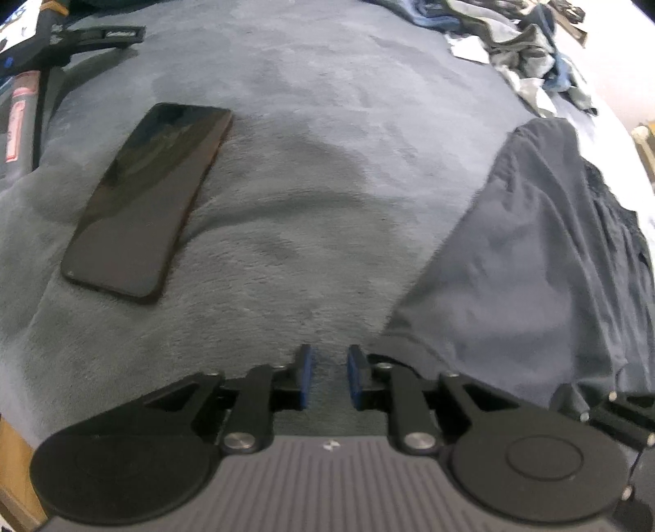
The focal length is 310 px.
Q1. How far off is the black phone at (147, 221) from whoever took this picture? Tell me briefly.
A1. The black phone at (147, 221) appears at a camera distance of 0.18 metres.

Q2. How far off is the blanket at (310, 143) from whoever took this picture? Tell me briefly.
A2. The blanket at (310, 143) appears at a camera distance of 0.24 metres.

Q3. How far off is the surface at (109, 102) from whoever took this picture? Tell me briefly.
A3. The surface at (109, 102) appears at a camera distance of 0.21 metres.

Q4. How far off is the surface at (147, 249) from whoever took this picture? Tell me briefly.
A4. The surface at (147, 249) appears at a camera distance of 0.18 metres.

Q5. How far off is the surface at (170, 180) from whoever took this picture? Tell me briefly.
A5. The surface at (170, 180) appears at a camera distance of 0.20 metres.

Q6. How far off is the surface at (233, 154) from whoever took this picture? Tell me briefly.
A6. The surface at (233, 154) appears at a camera distance of 0.22 metres.

